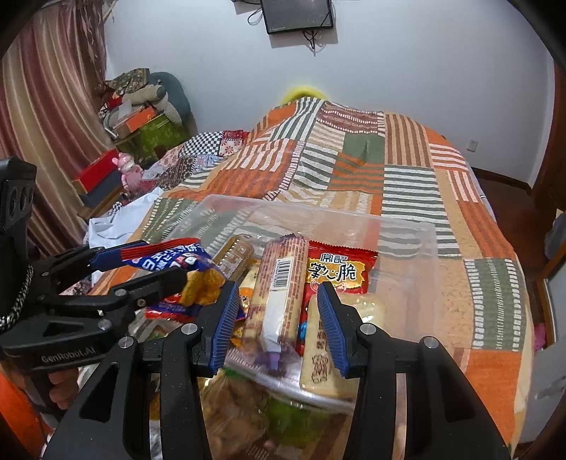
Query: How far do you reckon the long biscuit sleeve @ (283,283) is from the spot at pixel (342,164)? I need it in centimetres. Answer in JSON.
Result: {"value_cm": 37.5}
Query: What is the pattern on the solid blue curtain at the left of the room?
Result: The curtain is not solid blue; it has brownish-red and beige vertical stripes.
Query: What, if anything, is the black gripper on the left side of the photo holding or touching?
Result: A colourful snack packet
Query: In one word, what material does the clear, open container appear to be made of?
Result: Plastic
